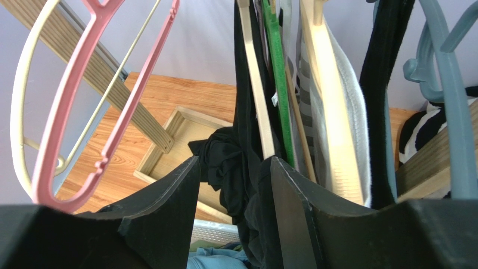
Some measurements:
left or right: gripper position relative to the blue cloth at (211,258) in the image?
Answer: right
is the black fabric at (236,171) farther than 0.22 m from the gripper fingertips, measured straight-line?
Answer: yes
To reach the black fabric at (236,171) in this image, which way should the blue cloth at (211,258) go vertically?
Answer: up
